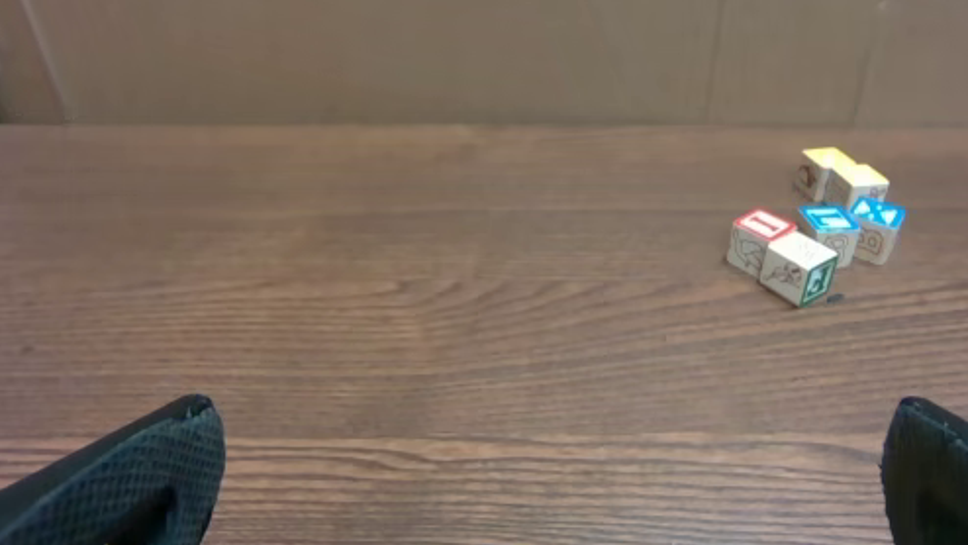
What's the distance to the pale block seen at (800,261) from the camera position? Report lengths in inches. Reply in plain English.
The pale block seen at (800,261) has a depth from the camera of 14.7 in.
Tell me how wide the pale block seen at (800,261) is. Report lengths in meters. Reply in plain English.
A grasp on the pale block seen at (800,261) requires a jaw opening of about 0.041 m.
